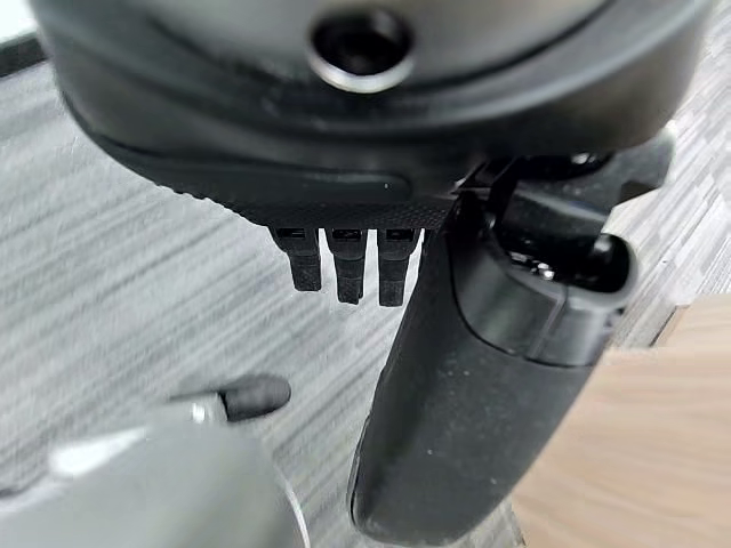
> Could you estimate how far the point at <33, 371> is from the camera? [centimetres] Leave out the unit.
47.2
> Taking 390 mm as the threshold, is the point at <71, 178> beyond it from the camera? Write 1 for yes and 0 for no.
1
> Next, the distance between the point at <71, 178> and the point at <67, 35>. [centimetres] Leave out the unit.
65.7
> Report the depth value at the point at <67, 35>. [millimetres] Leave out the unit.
44
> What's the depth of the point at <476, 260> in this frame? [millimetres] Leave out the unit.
58
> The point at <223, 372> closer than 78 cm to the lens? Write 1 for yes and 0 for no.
1
